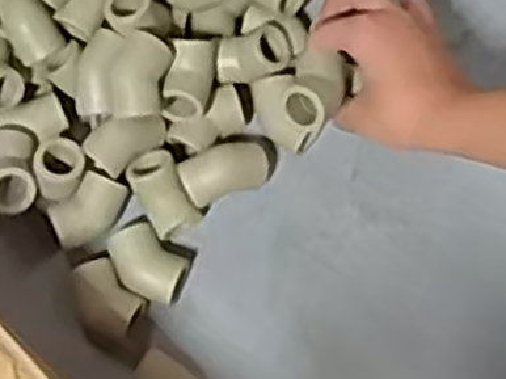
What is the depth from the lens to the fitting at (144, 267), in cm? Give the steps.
Edge pixels: (108, 238), (182, 288)
Real size across the view ~ 5.1 cm
Size in the image = sqrt((182 - 108)**2 + (288 - 238)**2) = 89 px
Focal length ~ 950 px
Depth = focal length * real size / size in the image = 950 * 5.1 / 89 = 54.4 cm
